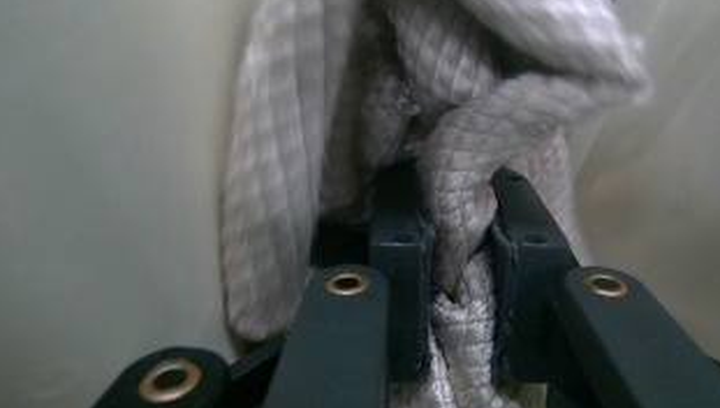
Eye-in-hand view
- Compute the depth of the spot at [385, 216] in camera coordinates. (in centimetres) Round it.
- 8 centimetres
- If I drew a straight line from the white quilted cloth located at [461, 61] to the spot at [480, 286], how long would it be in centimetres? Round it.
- 4 centimetres
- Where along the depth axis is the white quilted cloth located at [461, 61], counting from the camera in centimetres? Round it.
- 8 centimetres
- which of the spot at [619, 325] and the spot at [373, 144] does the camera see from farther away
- The spot at [373, 144]
